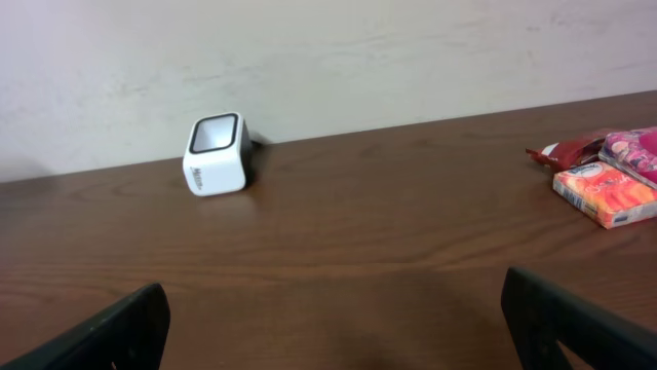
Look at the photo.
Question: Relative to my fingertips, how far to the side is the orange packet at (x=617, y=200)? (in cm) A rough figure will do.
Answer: right 27

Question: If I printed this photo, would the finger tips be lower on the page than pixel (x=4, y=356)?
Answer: no

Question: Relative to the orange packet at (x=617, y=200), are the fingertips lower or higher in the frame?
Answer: lower

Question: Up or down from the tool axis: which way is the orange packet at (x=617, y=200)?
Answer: down

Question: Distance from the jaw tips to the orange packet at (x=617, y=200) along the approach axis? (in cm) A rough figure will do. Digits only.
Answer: 21

